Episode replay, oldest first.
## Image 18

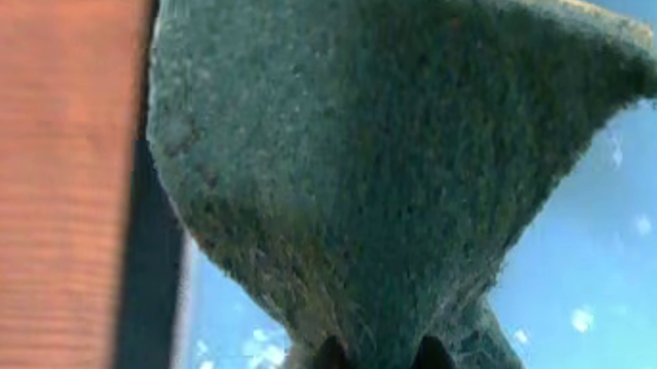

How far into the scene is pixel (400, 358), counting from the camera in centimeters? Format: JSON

{"answer_cm": 8.7}

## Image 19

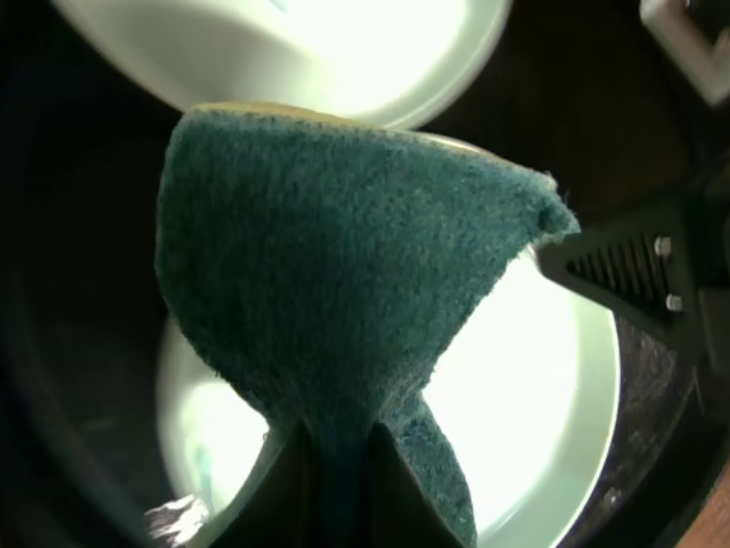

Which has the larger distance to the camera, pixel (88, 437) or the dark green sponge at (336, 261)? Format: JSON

{"answer": "pixel (88, 437)"}

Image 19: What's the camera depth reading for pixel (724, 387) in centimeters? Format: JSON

{"answer_cm": 13.7}

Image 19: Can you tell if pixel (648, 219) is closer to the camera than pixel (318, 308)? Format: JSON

{"answer": false}

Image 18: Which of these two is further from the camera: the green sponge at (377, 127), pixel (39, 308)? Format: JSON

{"answer": "pixel (39, 308)"}

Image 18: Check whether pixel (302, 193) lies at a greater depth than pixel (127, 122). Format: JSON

{"answer": false}

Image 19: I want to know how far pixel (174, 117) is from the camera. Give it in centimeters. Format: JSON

{"answer_cm": 17.8}

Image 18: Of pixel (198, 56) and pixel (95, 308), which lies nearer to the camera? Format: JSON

{"answer": "pixel (198, 56)"}

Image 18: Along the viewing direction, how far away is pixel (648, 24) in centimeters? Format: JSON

{"answer_cm": 18.5}

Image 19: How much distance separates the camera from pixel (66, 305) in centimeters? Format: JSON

{"answer_cm": 16.5}

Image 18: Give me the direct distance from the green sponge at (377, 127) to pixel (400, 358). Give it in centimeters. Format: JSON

{"answer_cm": 3.2}

